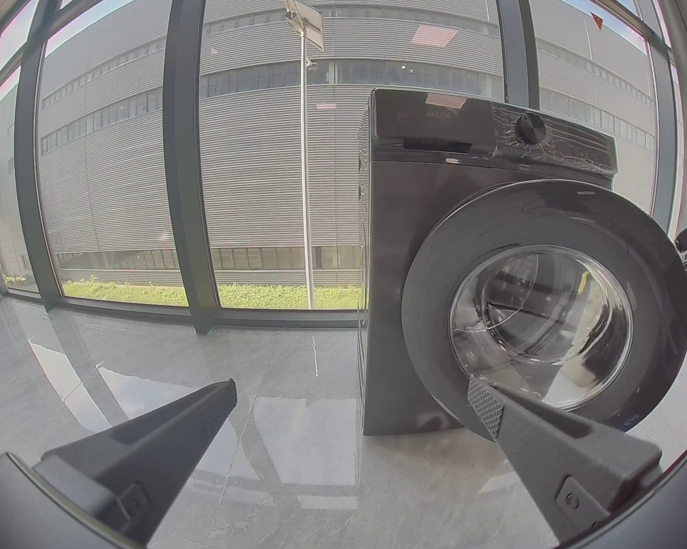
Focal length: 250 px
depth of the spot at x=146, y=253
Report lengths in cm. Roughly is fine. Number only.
114
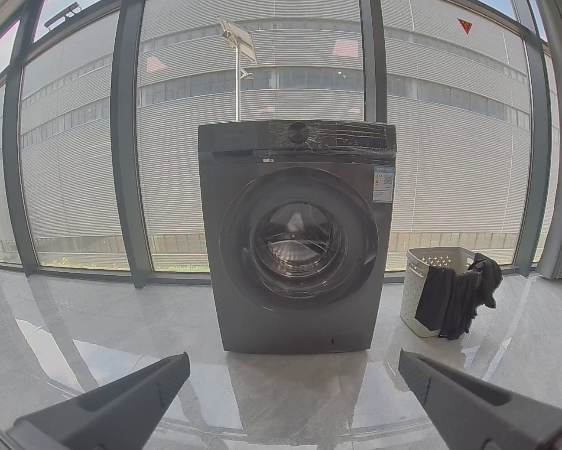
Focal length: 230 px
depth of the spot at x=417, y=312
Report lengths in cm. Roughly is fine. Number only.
79
